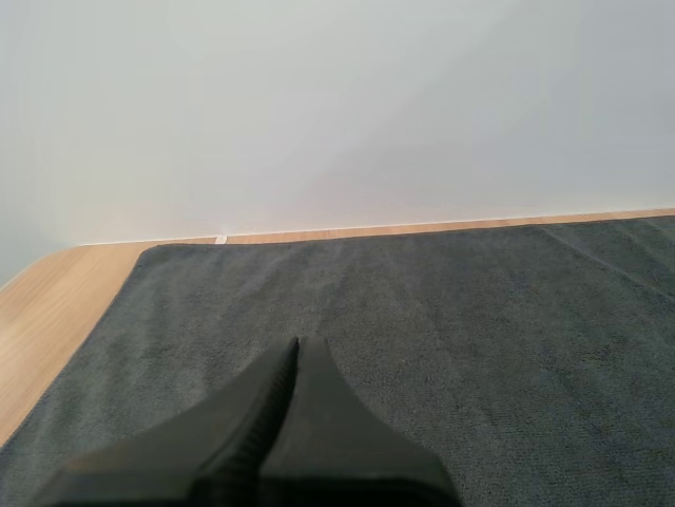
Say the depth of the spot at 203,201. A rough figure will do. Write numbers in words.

nineteen inches

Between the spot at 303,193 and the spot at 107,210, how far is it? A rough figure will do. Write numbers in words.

nine inches

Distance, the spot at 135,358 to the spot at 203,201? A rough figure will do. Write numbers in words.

eight inches

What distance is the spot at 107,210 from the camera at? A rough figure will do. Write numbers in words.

nineteen inches

